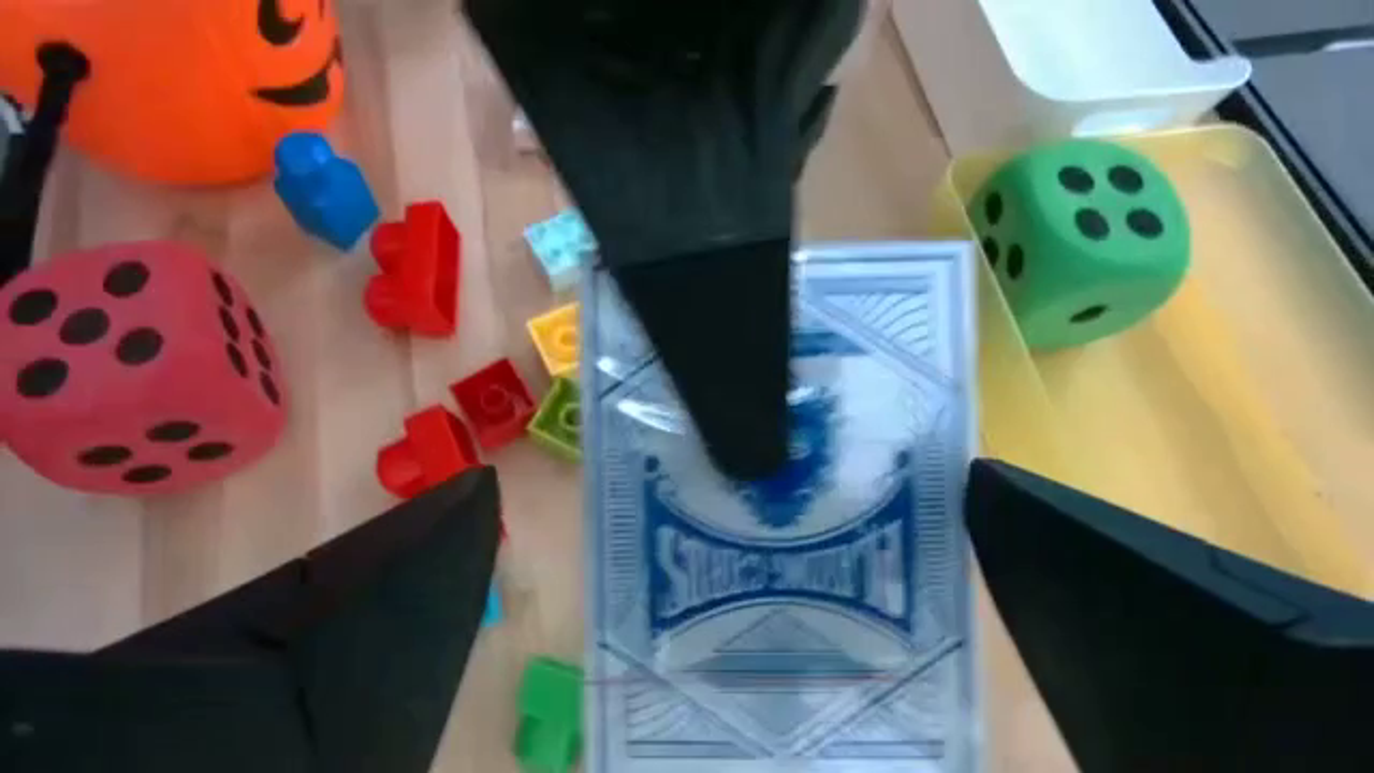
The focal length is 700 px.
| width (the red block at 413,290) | 3.9 cm. |
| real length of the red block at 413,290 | 6.5 cm. |
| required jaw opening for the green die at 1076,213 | 8.7 cm. |
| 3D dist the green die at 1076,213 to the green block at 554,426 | 25.8 cm. |
